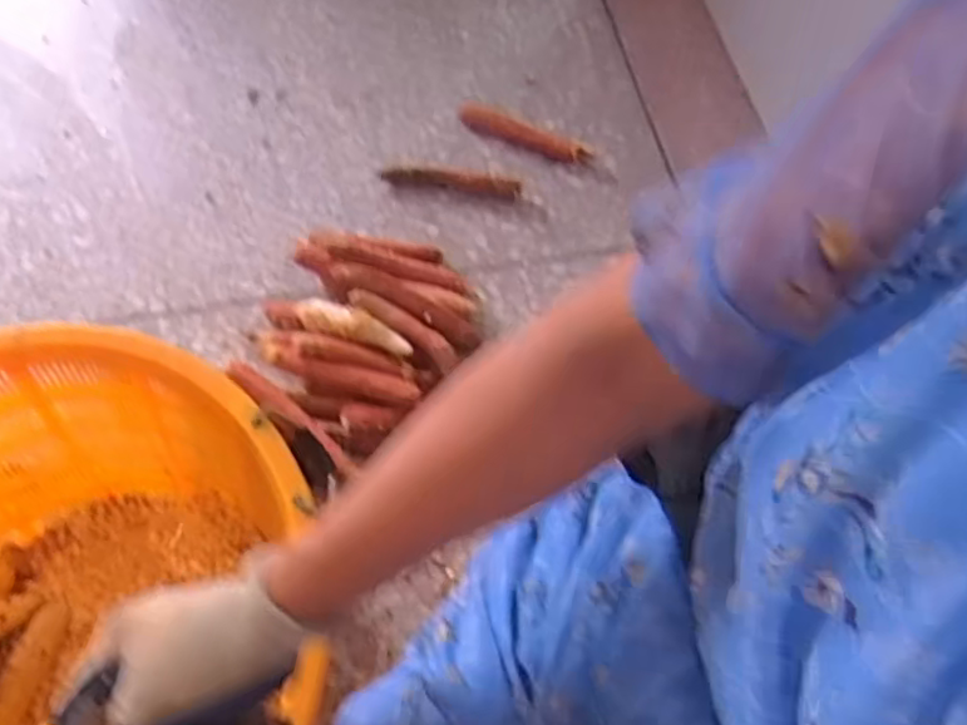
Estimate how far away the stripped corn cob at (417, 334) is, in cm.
96.1
